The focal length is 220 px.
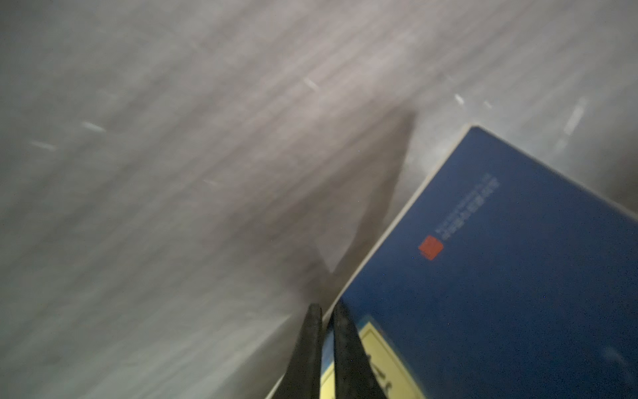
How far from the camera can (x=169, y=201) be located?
73mm

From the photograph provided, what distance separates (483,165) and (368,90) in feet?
0.14

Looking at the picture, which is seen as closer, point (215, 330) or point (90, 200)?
point (90, 200)

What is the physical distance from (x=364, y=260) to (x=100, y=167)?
0.10 m

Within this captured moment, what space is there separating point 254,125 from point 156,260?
0.06 metres

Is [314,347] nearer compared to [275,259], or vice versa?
[314,347]

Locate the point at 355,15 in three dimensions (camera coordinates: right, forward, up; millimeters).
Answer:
(8, 66, 48)

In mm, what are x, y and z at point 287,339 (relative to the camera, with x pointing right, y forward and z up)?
(-18, 102, -64)

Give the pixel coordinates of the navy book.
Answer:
(500,276)

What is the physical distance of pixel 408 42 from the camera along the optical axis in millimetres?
71

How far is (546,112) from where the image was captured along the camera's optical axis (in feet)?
0.29

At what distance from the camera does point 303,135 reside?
74mm

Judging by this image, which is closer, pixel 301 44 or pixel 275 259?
pixel 301 44

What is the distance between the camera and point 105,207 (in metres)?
0.07

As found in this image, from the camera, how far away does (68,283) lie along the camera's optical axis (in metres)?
0.08

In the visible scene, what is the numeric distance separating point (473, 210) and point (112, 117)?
110 mm

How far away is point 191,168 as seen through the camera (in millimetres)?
71

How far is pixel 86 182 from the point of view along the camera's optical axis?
0.07 m
